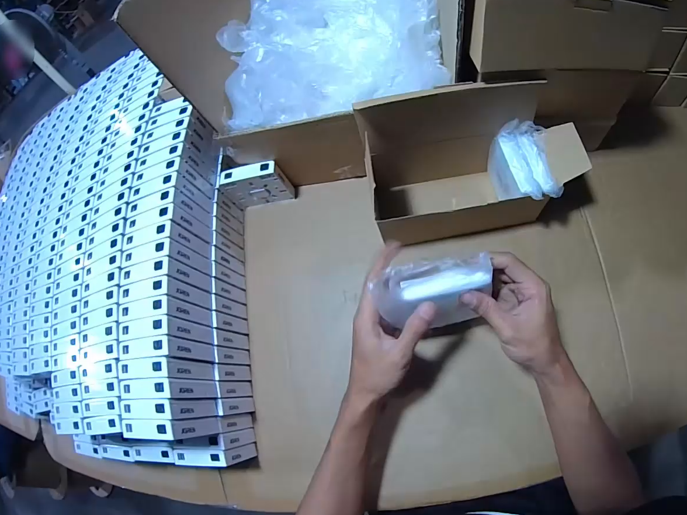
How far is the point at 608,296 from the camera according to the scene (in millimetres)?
392

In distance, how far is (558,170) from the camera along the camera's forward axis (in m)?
0.359

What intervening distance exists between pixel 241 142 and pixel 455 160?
0.289 m

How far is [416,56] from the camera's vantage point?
39.4 centimetres

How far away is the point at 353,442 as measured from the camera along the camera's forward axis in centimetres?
34.4

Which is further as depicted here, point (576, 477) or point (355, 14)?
point (355, 14)

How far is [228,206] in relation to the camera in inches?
20.35

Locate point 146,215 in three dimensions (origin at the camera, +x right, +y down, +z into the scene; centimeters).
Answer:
(-24.5, -4.9, 39.4)

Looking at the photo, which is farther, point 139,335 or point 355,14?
point 355,14

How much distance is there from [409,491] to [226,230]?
42.8 centimetres

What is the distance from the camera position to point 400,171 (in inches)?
18.76

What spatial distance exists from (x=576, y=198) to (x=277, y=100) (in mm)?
435

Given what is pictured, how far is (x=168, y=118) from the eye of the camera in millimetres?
438

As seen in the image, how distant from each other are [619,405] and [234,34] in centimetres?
71.9

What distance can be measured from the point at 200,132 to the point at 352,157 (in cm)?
21.9

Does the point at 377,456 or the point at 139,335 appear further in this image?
the point at 377,456

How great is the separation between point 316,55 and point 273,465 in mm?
539

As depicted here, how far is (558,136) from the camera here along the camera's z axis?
367 millimetres

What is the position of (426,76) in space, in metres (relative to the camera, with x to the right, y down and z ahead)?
(0.088, -0.211, 0.373)

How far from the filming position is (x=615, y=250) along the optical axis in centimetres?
40.6

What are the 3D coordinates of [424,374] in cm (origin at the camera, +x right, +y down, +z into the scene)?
(9.8, 14.8, 43.1)
